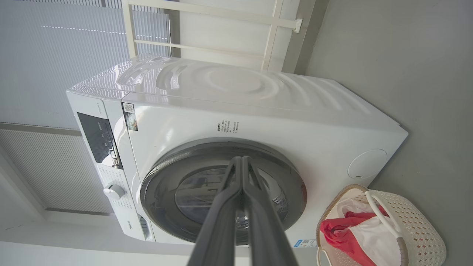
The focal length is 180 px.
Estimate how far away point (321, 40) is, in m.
0.967
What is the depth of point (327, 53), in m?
0.893
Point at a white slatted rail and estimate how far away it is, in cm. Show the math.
Pixel: (273, 20)
Endpoints: (126, 34), (275, 34)
Size in pixels = 275 - 126 = 149 px
True size ~ 87.1 cm
Depth = focal length * true size / size in pixels = 180 * 87.1 / 149 = 105.2 cm
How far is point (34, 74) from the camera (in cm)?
118.2
